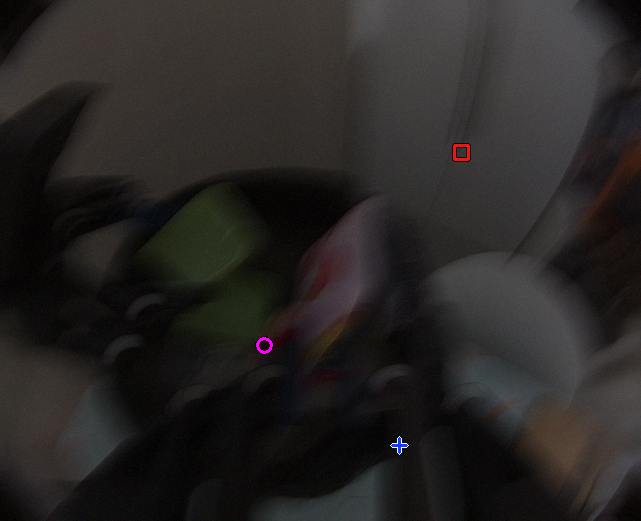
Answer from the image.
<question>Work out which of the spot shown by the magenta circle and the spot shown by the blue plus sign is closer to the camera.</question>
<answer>spot shown by the blue plus sign</answer>
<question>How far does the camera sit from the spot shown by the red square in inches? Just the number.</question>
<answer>34</answer>
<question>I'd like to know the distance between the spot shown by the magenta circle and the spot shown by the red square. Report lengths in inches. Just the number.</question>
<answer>43</answer>
